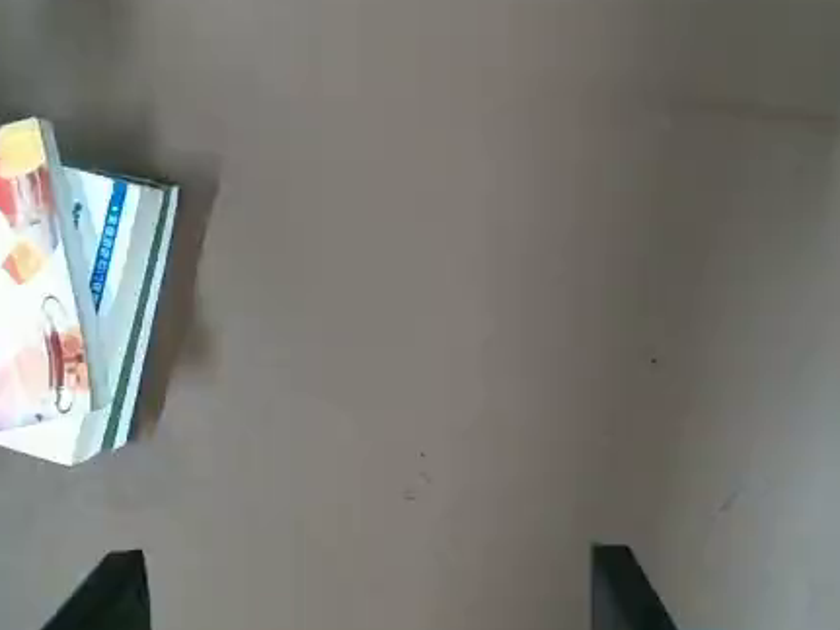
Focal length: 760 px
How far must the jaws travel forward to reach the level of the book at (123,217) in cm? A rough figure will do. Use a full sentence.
In the pointing direction, the distance still to close between the jaws and the book at (123,217) is 29 cm.
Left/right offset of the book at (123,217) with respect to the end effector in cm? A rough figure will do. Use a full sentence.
The left/right displacement of the book at (123,217) relative to the tool tip is 16 cm left.
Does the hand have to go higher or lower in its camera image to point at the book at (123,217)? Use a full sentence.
The gripper, to aim squarely at the book at (123,217), must move in the image up.
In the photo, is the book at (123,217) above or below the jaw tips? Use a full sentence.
The book at (123,217) appears above the jaw tips in the photo.
